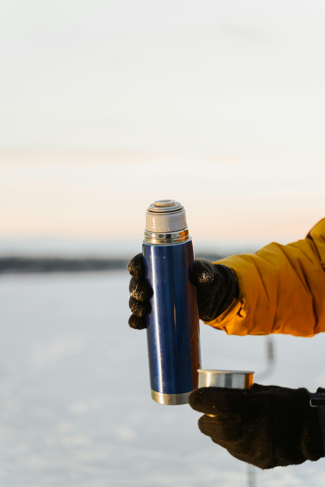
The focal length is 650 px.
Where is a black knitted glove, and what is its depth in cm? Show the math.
Pixel: (204, 282)
Opposite edges: (130, 293), (238, 287)
Size in the image = sqrt((238 - 130)^2 + (293 - 287)^2) = 108 px
True size: about 15.8 cm
Distance = focal length * true size / size in the image = 650 * 15.8 / 108 = 95.1 cm
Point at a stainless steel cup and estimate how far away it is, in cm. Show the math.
Pixel: (225, 379)
Opposite edges: (199, 377), (252, 380)
Size in the image = sqrt((252 - 199)^2 + (380 - 377)^2) = 53 px
True size: about 6.7 cm
Distance = focal length * true size / size in the image = 650 * 6.7 / 53 = 82.2 cm
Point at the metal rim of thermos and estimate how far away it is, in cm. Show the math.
Pixel: (166, 237)
Opposite edges: (144, 238), (190, 235)
Size in the image = sqrt((190 - 144)^2 + (238 - 235)^2) = 46 px
True size: about 6.0 cm
Distance = focal length * true size / size in the image = 650 * 6.0 / 46 = 84.8 cm
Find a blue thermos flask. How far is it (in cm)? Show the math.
Pixel: (171, 305)
Opposite edges: (165, 199), (176, 404)
Size in the image = sqrt((176 - 165)^2 + (404 - 199)^2) = 205 px
True size: about 27.8 cm
Distance = focal length * true size / size in the image = 650 * 27.8 / 205 = 88.1 cm
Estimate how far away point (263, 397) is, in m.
0.85
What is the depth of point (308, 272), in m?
1.17
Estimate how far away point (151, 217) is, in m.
0.84
